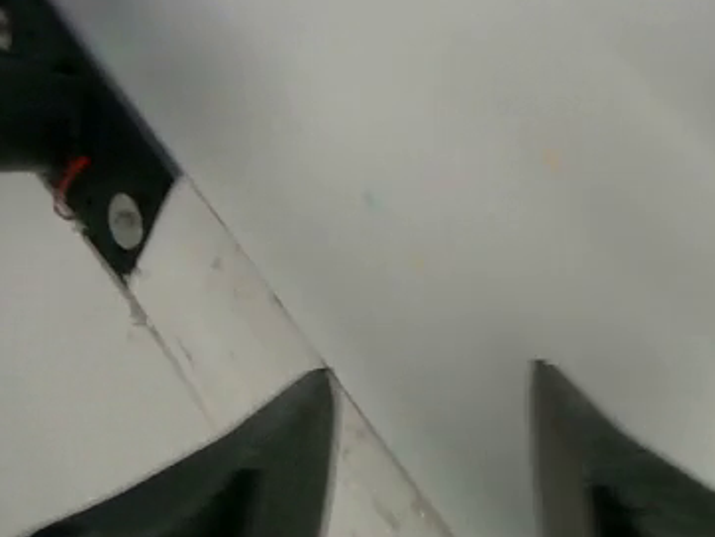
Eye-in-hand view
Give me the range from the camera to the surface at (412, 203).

30.9 cm

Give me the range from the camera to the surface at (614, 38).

24.1 cm

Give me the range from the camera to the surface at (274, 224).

36.8 cm

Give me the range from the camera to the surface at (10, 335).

58.8 cm

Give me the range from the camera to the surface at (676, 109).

23.0 cm

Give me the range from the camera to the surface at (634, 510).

7.6 cm

